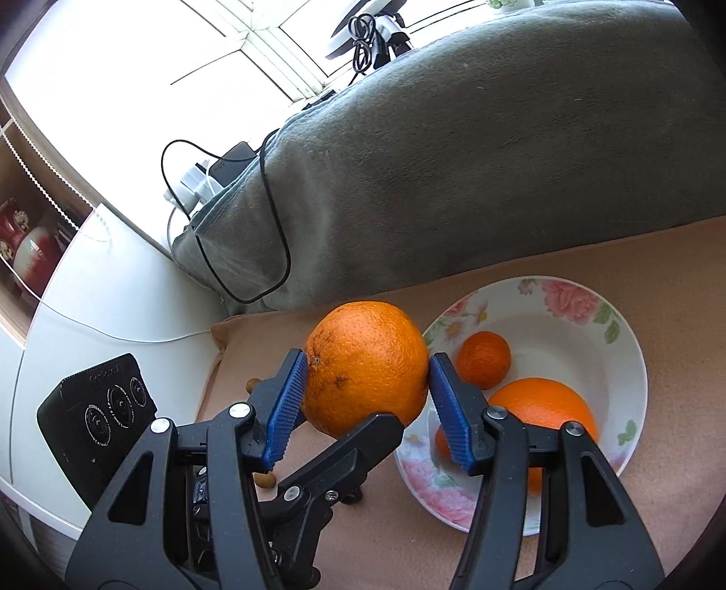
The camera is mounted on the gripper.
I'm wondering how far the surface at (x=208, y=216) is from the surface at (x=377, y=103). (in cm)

21.1 cm

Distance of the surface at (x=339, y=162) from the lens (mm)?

169 mm

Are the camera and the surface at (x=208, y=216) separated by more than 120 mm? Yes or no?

Yes

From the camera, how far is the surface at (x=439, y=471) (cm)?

15.5 cm

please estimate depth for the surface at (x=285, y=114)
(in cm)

77.0 cm

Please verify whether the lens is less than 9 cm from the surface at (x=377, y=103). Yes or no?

No

